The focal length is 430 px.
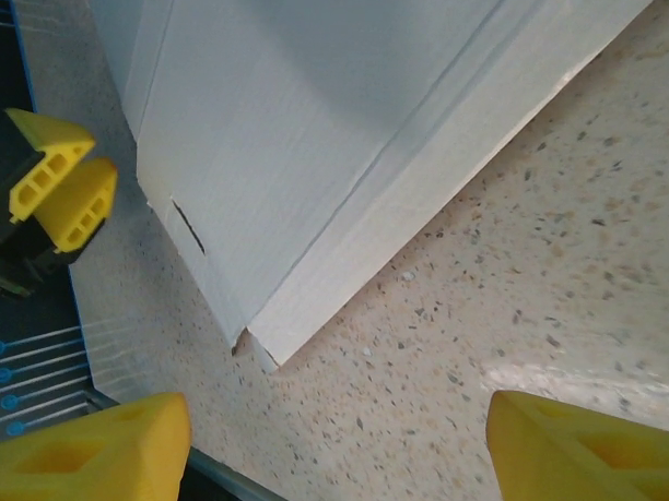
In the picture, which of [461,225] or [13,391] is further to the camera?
[13,391]

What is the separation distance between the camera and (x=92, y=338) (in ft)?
1.715

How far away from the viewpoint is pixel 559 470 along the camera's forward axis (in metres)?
0.066

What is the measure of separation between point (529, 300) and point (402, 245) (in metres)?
0.046

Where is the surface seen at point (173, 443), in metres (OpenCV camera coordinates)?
(-0.033, 0.039, 0.086)

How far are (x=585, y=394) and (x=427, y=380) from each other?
2.10 inches

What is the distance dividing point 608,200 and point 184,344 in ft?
0.943

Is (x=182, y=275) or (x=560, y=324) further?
(x=182, y=275)

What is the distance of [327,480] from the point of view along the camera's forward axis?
0.212 metres

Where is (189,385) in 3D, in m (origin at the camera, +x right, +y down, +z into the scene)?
(-0.110, 0.103, 0.321)

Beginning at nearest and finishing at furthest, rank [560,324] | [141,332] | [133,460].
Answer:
[133,460], [560,324], [141,332]

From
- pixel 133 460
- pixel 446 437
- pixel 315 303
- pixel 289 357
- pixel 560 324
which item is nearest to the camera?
pixel 133 460

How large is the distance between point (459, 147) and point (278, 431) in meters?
0.185

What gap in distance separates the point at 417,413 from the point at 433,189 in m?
0.086

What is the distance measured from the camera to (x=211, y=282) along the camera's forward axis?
249mm

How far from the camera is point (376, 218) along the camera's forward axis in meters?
0.157

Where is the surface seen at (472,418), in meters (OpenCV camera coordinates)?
(0.047, 0.058, 0.146)

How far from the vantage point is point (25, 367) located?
1.845 ft

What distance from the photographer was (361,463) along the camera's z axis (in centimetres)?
19.1

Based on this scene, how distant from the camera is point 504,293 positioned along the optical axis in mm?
131

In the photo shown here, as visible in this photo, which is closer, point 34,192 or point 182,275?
point 34,192

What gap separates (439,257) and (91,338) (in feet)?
1.716

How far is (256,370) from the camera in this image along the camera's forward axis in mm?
246
